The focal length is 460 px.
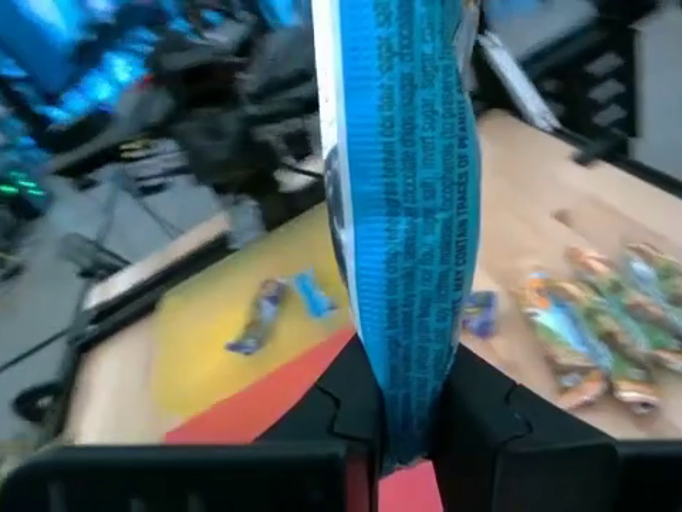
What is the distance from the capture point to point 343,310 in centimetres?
51.4

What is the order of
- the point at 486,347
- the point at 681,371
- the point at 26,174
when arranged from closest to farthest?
the point at 681,371 → the point at 486,347 → the point at 26,174

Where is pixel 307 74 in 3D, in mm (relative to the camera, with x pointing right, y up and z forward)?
(-67, 367, 935)

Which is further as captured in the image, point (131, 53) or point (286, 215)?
point (131, 53)

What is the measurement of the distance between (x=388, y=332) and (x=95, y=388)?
0.689 meters

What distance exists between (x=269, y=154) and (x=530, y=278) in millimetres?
276

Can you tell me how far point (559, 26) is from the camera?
2.460 ft

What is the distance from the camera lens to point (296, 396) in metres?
0.419

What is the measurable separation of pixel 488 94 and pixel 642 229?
1.116 ft

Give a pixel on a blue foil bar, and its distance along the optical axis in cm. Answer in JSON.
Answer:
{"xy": [398, 214], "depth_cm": 6.4}

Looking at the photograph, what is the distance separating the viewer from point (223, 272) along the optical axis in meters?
0.608

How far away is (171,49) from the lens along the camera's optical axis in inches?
17.50

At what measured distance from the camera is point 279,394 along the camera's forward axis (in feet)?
1.354

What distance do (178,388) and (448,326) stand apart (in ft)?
1.614

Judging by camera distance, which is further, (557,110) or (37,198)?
(37,198)

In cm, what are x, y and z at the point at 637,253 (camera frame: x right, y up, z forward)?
(25.2, 0.2, 38.2)

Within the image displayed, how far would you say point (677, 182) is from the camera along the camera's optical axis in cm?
44.4

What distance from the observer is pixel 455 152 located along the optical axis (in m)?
0.062
